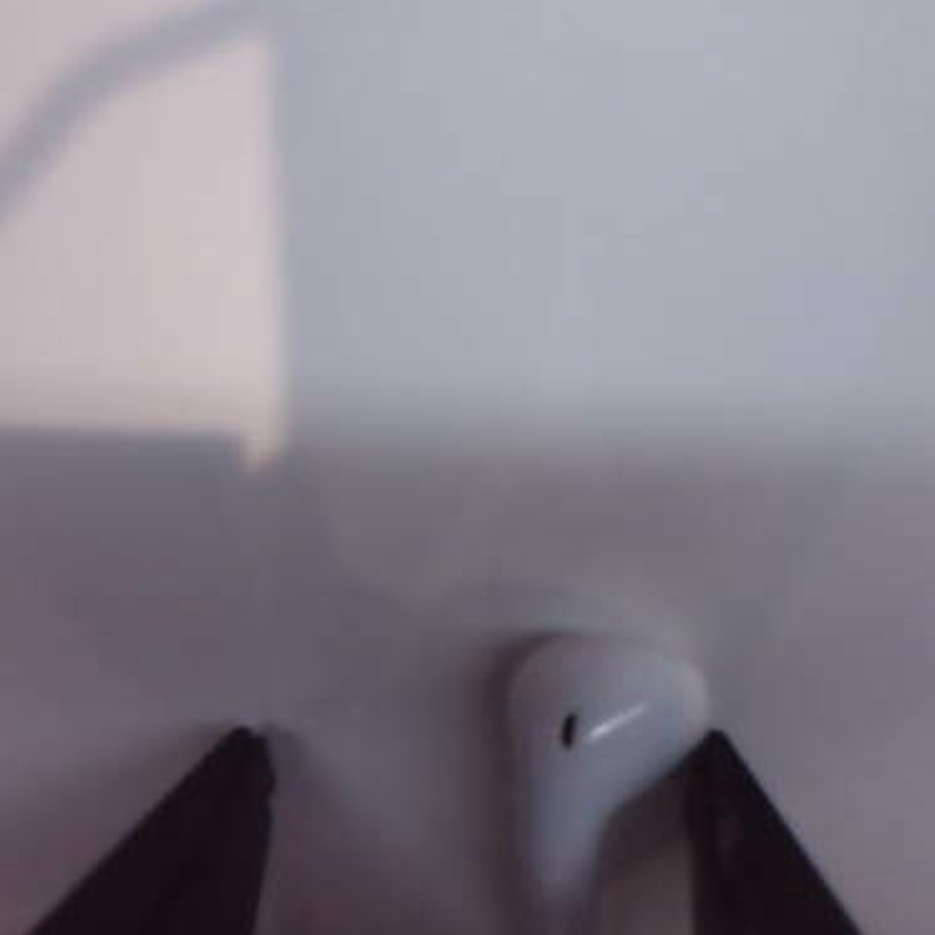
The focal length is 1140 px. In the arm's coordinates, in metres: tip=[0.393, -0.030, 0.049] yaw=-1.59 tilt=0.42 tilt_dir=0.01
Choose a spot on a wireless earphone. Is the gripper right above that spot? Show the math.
Wireless earphone: pixel (596, 742)
Spot straight below the gripper: (494, 757)
Gap right in the image ≈ 0.009 m
Gap up in the image ≈ 0.003 m
Image right, in the arm's axes = (cos(yaw), sin(yaw)) = (cos(-1.59), sin(-1.59)) = (-0.019, -1.000)
Image up, in the arm's axes = (-sin(yaw), cos(yaw)) = (1.000, -0.019)
Move = gap right * image right + gap up * image up = 0.009 * (-0.019, -1.000) + 0.003 * (1.000, -0.019) = (0.003, -0.009) m
Target = tip + move = (0.393, -0.030) + (0.003, -0.009) = (0.396, -0.039) m
Length of the move = sqrt(0.003^2 + (-0.009)^2) = 0.009 m
Lined up (within 0.02 m)? 0.009 < 0.02, so yes
